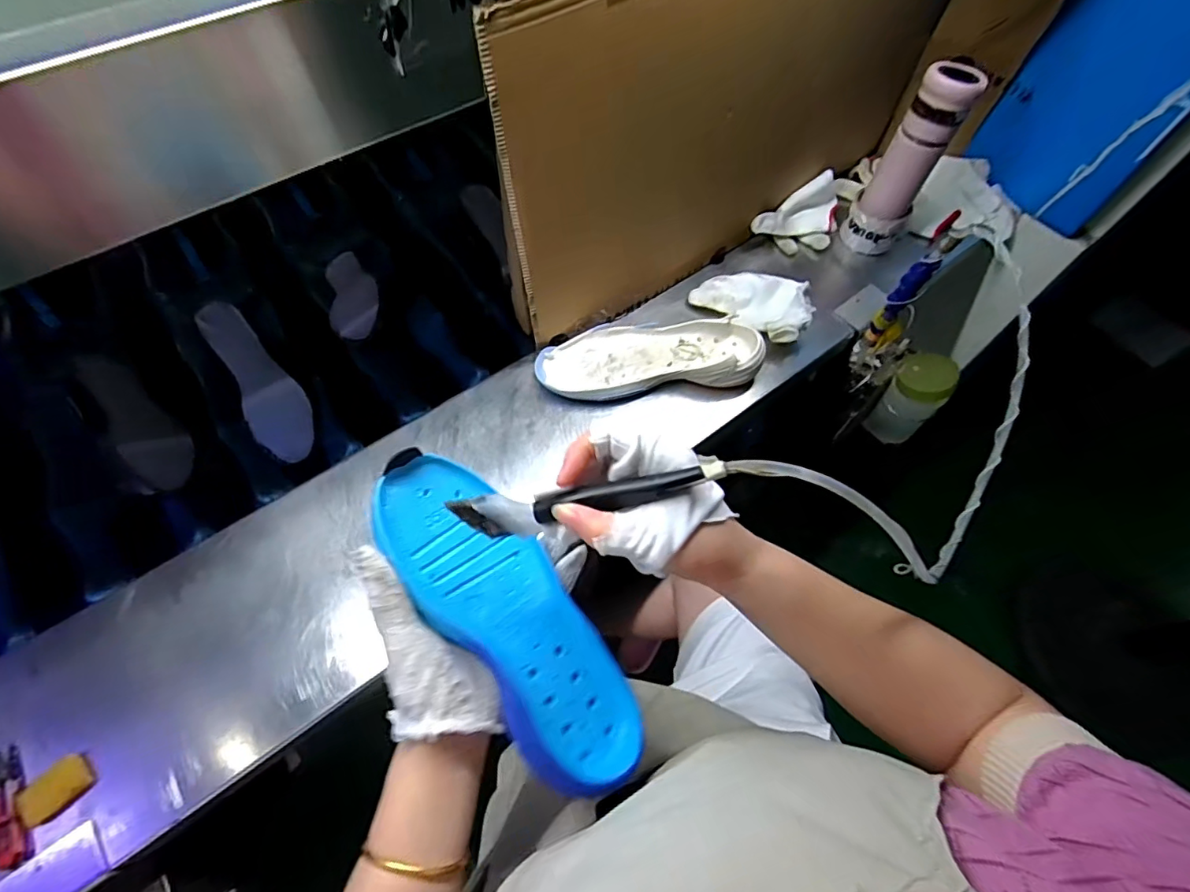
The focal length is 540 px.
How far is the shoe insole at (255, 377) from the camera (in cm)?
68.3
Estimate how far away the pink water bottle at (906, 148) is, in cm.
73.3
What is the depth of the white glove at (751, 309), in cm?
73.3
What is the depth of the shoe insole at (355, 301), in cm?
72.6
